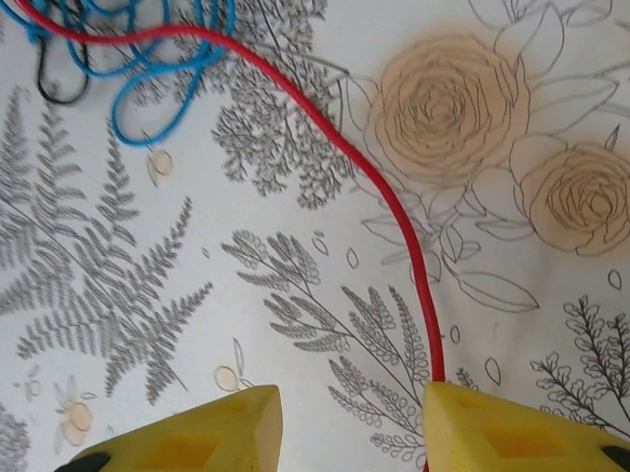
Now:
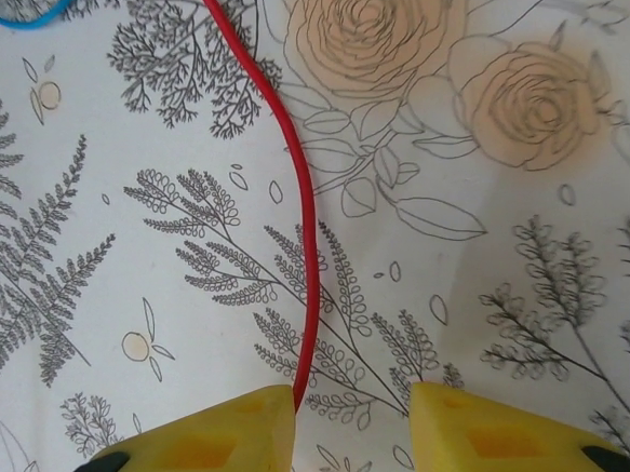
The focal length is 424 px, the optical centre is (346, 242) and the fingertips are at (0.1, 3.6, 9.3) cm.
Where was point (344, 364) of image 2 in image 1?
[406, 410]
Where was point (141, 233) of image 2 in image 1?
[234, 284]
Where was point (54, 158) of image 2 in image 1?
[164, 215]
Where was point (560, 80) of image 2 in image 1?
[613, 177]
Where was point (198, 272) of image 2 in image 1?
[282, 321]
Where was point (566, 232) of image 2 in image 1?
[613, 313]
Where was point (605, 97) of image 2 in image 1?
out of view
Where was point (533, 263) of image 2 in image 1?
[581, 337]
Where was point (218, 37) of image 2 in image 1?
[307, 123]
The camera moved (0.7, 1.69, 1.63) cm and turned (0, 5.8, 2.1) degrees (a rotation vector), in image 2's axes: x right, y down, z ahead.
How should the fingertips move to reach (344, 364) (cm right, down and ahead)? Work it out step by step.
Match in image 1: (406, 410)
Lens distortion: small
Without the rotation = (406, 410) rotated by (0, -5.8, -2.1) degrees = (369, 407)
Parallax in y = 407 - 364 = 43 px
Pixels from centre = 407 - 242 = 165 px
Depth = (focal length * move down - pixels from centre * move ahead) / parallax = (424 * 1.69 - 165 * 1.63) / 43 = (716.56 - 268.95) / 43 = 447.61 / 43 = 10.4 cm
Right of the camera = (x - centre x) * depth / focal length = (344 - 346) * 10.4 / 424 = 0.0 cm
Down from the camera = (y - centre y) * depth / focal length = (364 - 242) * 10.4 / 424 = 3.0 cm
Offset = (right, down, depth) - fingertips = (0.0, 3.0, 10.4) - (0.1, 3.6, 9.3) = (-0.1, -0.6, 1.1) cm
Would closing now pinch that exact spot? maybe
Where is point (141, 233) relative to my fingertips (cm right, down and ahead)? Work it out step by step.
Match in image 1: (234, 284)
Lens distortion: small
Without the rotation = (234, 284) rotated by (0, -5.8, -2.1) degrees = (188, 290)
Parallax in y = 290 - 233 = 57 px
Pixels from centre = 290 - 242 = 48 px
Depth = (focal length * move down - pixels from centre * move ahead) / parallax = (424 * 1.69 - 48 * 1.63) / 57 = (716.56 - 78.24) / 57 = 638.32 / 57 = 11.2 cm
Right of the camera = (x - centre x) * depth / focal length = (141 - 346) * 11.2 / 424 = -5.4 cm
Down from the camera = (y - centre y) * depth / focal length = (233 - 242) * 11.2 / 424 = -0.2 cm
Offset = (right, down, depth) - fingertips = (-5.4, -0.2, 11.2) - (0.1, 3.6, 9.3) = (-5.5, -3.8, 1.9) cm
Would closing now pinch that exact spot? no
